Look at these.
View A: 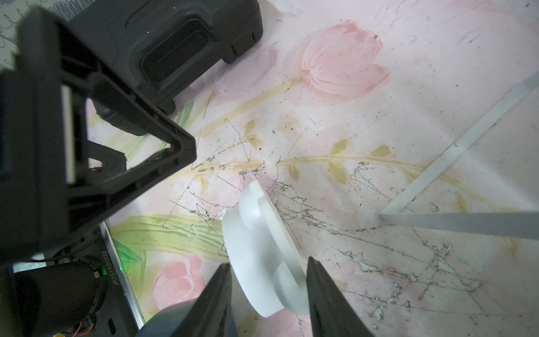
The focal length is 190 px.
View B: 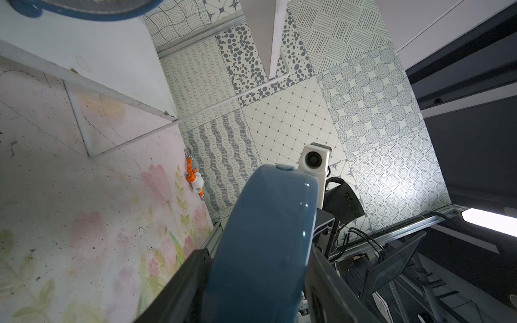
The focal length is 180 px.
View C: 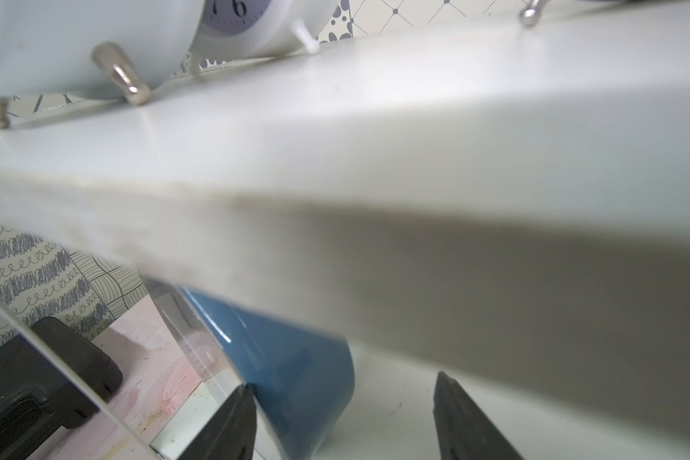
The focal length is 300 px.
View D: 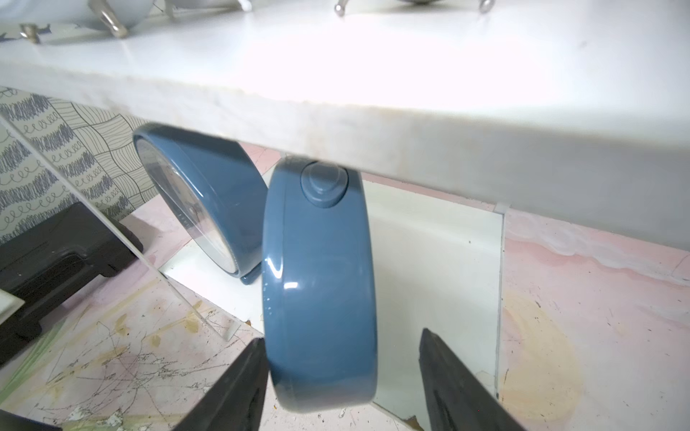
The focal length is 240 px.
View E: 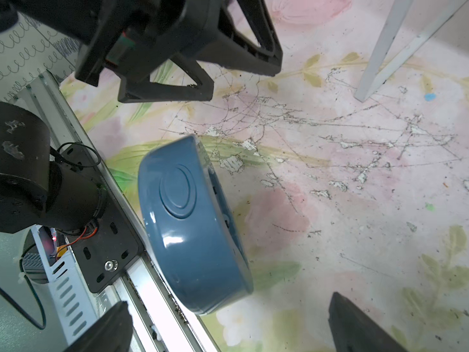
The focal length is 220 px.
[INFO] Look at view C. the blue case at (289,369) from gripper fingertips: 0.019 meters.
